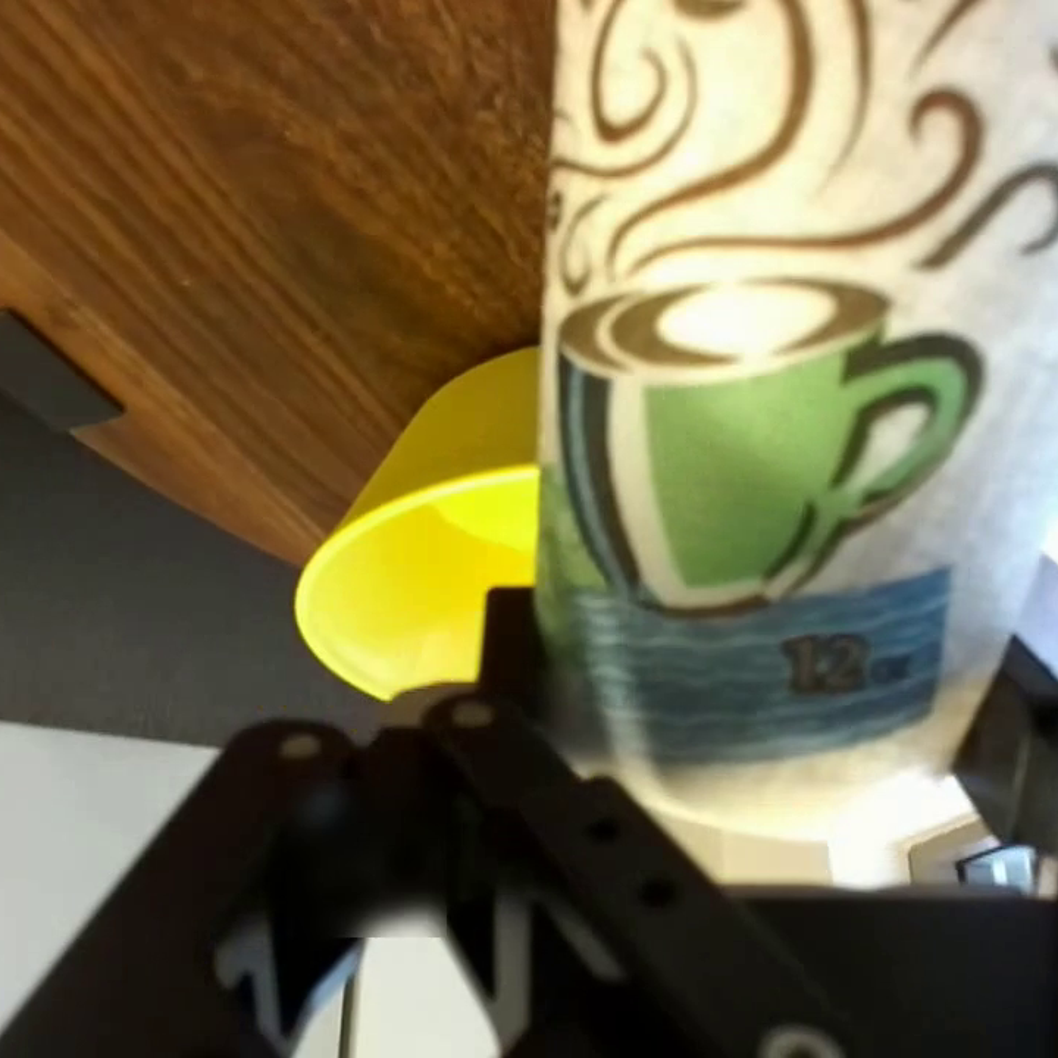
**Question:** Not the length, the width: how wide is the cup @ (747,450)? Reply in plain English.
**Answer:** A grasp on the cup @ (747,450) requires a jaw opening of about 43 mm.

**Question:** the depth at the cup @ (747,450)? Reply in plain English.
**Answer:** The depth of the cup @ (747,450) is 112 mm.

